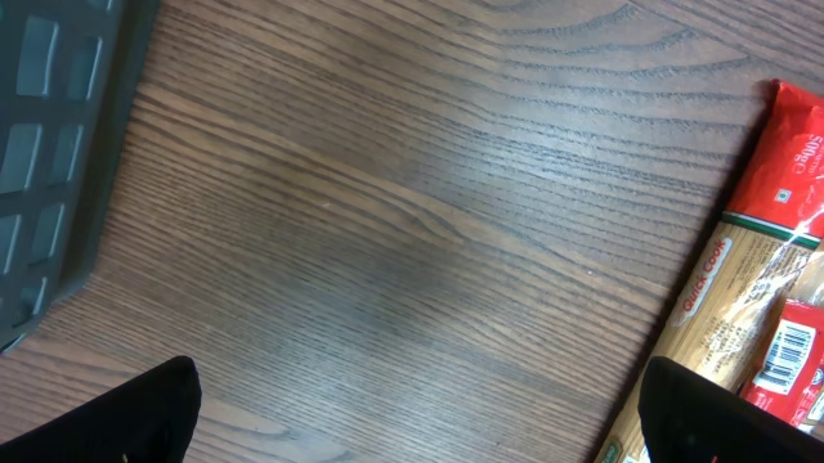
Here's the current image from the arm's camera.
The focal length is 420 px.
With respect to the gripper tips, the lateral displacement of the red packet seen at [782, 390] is 16.8 cm to the right.
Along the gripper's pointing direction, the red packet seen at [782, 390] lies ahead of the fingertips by 6.7 cm.
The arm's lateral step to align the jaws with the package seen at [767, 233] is 16.8 cm to the right.
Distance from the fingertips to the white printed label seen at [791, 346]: 19.3 cm.
